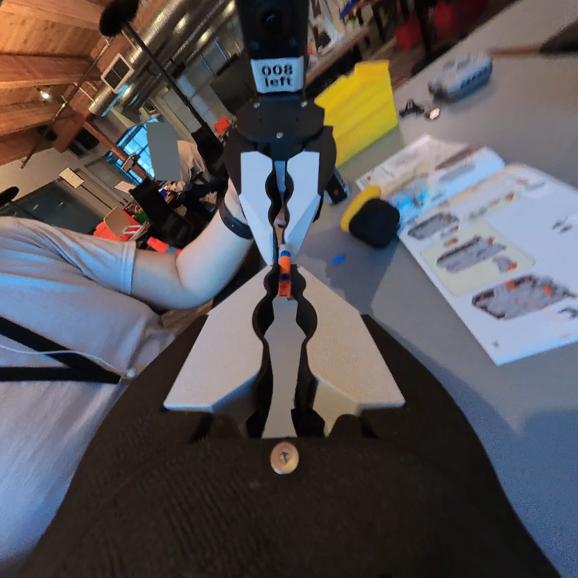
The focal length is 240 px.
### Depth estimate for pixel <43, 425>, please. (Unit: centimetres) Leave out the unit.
22.3

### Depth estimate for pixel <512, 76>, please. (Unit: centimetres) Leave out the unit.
35.4

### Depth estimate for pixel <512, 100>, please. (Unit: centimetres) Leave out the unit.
32.0

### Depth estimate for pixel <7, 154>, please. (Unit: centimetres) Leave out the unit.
478.6

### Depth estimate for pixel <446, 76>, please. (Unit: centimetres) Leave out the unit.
40.6

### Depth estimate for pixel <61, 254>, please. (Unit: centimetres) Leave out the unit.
33.9

